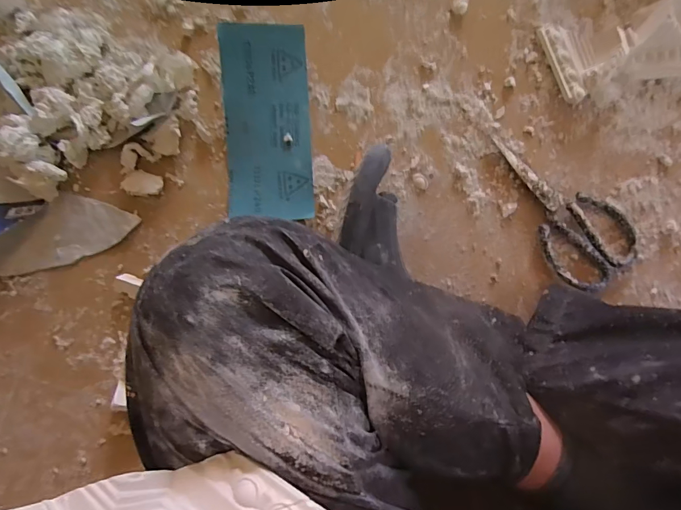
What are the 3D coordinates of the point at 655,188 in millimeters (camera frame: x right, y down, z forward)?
(367, -77, 470)

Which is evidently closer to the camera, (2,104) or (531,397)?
(531,397)

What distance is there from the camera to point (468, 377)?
29.7 cm

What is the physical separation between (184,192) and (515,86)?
41.8cm

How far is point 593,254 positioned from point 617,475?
0.224 meters

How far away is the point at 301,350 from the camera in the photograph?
8.85 inches

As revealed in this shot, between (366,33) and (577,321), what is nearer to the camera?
(577,321)

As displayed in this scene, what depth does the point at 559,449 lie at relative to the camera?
14.27 inches

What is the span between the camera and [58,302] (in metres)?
0.486

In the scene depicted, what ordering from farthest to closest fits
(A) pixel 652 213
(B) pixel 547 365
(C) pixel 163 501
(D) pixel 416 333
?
(A) pixel 652 213, (B) pixel 547 365, (D) pixel 416 333, (C) pixel 163 501

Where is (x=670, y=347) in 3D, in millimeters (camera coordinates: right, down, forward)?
(289, 81, 354)

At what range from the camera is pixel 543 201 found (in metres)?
0.463

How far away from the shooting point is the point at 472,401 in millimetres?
295

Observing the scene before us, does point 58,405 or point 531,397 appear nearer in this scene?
point 531,397

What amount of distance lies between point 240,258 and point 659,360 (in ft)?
1.171

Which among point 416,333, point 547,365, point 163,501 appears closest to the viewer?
point 163,501

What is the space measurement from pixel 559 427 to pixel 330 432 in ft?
0.831

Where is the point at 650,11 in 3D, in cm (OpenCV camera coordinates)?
(36.3, -28.7, 47.5)

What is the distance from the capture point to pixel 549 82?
48.1 cm

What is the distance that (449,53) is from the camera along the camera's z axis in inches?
19.28

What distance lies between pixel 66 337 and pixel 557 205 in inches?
23.45

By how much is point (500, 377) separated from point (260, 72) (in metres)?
0.422

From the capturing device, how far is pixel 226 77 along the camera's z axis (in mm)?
480
